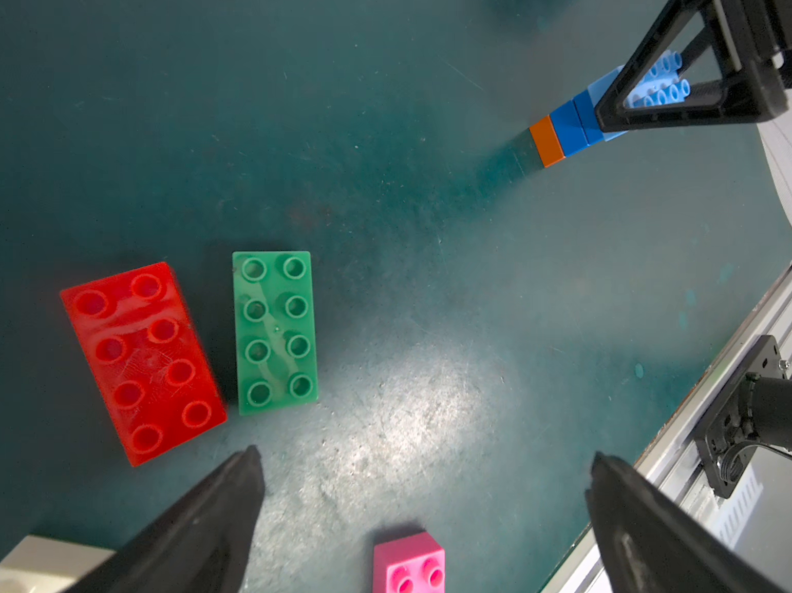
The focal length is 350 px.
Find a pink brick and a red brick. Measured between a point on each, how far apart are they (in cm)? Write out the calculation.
Pink brick: pixel (409, 566), depth ≈ 16.1 cm
Red brick: pixel (144, 360), depth ≈ 12.5 cm
Gap in the image plane ≈ 13.6 cm
Depth gap = 16.1 - 12.5 = 3.6 cm
Straight-line distance = √(gap in the image plane² + depth gap²) = √(13.6² + 3.6²) = 14.1 cm
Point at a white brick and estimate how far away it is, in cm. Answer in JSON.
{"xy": [41, 566], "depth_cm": 11.2}
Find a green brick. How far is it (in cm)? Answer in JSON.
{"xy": [275, 330], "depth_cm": 14.5}
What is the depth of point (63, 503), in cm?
12.5
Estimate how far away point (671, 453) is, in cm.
29.7
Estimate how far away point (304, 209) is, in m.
0.174
